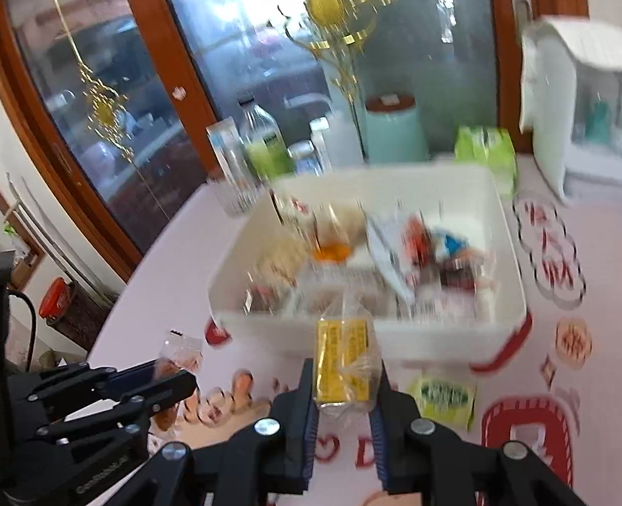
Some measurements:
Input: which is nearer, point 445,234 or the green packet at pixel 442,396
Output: green packet at pixel 442,396
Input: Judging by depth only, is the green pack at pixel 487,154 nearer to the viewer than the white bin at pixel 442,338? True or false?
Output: False.
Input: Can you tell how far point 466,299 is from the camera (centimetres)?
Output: 27.4
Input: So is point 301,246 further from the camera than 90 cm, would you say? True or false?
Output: False.
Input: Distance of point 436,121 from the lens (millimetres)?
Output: 538
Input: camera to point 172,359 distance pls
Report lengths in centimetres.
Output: 18.3
